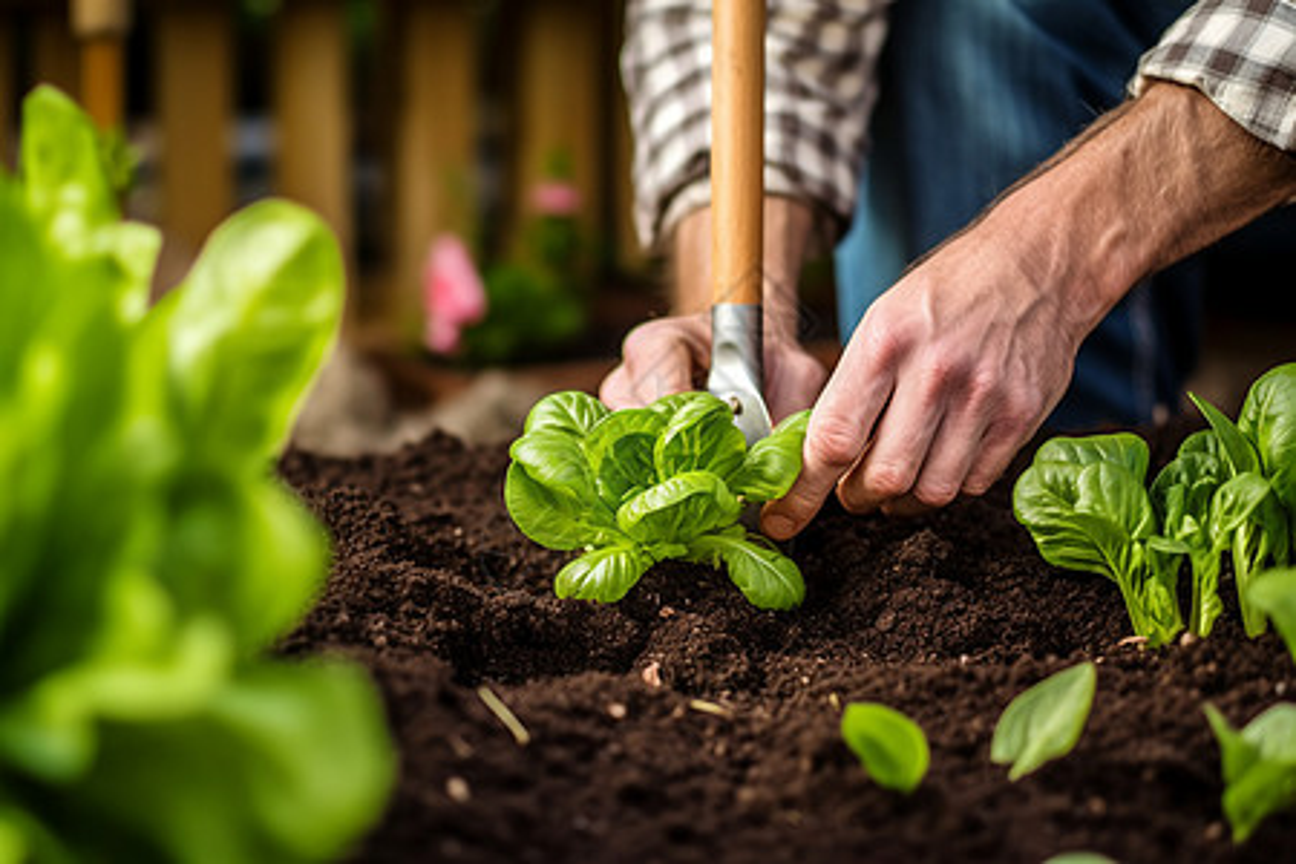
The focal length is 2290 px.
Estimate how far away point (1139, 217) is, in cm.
108.7
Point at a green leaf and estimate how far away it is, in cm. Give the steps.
Pixel: (252, 329)
Edges: (214, 459), (289, 205)
Apparent size = sqrt((289 - 214)**2 + (459 - 205)**2) = 265 px
Real size ~ 7.9 cm
Depth = focal length * real size / apparent size = 2290 * 7.9 / 265 = 68.3 cm
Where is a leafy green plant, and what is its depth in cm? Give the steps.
Pixel: (652, 493)
Edges: (508, 473), (779, 496)
Apparent size = sqrt((779 - 508)**2 + (496 - 473)**2) = 272 px
Real size ~ 11.6 cm
Depth = focal length * real size / apparent size = 2290 * 11.6 / 272 = 97.7 cm
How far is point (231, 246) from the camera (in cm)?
68.7
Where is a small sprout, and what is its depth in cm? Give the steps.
Pixel: (1044, 721)
Edges: (1000, 764), (1095, 669)
Apparent size = sqrt((1095 - 1000)**2 + (764 - 669)**2) = 134 px
Real size ~ 4.6 cm
Depth = focal length * real size / apparent size = 2290 * 4.6 / 134 = 78.6 cm
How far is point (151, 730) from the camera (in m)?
0.64
